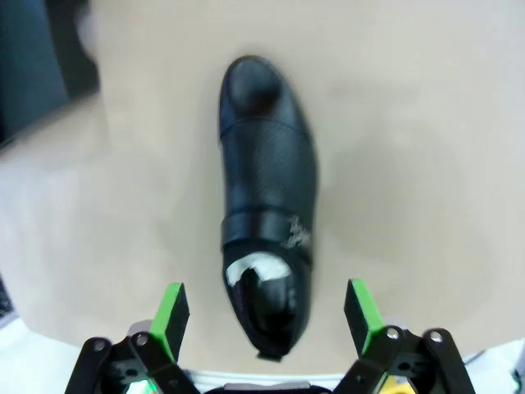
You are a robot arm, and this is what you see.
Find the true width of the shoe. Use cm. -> 7.8 cm
